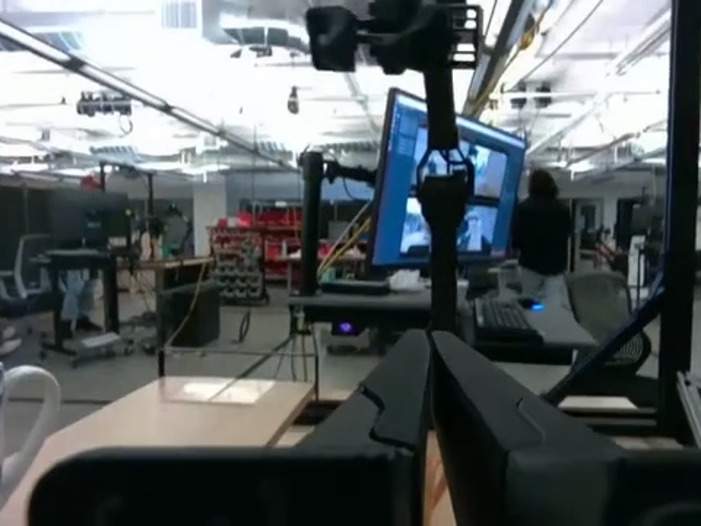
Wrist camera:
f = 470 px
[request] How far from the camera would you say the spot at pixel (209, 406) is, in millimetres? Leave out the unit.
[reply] 490
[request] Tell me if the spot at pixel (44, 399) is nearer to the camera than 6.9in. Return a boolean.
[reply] False
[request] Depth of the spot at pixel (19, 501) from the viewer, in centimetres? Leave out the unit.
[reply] 32.7
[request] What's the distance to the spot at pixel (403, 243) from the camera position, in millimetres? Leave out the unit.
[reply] 1154
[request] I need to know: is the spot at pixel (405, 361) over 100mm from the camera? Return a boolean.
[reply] False
